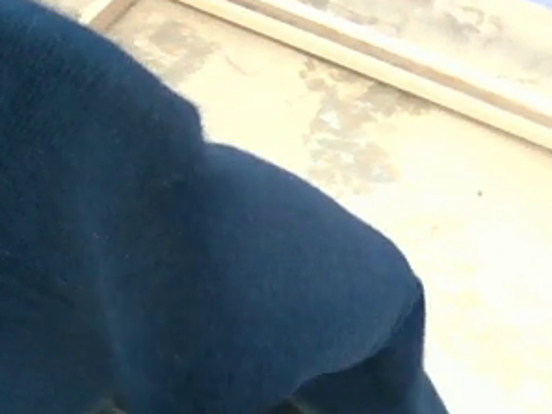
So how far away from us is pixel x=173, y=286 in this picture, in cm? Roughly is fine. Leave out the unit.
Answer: 10
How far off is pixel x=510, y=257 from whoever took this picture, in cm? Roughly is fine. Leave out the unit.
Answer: 59
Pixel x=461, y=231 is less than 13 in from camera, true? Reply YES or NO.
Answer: NO
